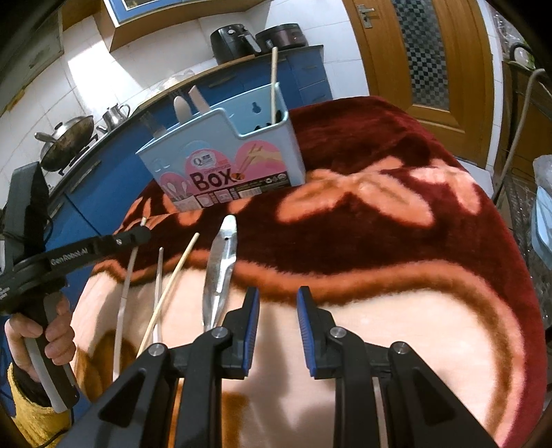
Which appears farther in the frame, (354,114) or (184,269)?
(354,114)

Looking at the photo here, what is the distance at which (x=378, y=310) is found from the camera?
110mm

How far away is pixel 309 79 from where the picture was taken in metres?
1.042

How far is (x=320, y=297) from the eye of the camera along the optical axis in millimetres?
130

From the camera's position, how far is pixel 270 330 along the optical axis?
12.7 centimetres

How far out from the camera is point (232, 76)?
71.2 centimetres

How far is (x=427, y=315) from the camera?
0.096m

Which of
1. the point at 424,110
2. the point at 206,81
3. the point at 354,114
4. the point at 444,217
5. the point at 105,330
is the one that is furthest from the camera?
the point at 424,110

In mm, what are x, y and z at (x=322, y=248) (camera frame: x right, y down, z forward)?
(34, 7, 154)

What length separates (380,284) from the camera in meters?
0.121

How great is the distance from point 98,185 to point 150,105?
1.073 feet

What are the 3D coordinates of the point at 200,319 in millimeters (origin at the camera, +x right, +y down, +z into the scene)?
(-59, 63, 148)

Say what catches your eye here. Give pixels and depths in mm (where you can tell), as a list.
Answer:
- wok [69, 137]
- blanket [396, 224]: 145 mm
- wooden chopstick [168, 290]: 177 mm

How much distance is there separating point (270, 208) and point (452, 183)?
0.616 feet

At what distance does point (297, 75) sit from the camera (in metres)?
0.966

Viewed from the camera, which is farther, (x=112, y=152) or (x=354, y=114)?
(x=112, y=152)

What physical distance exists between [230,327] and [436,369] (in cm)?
11.2

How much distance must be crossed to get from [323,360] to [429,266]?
0.099m
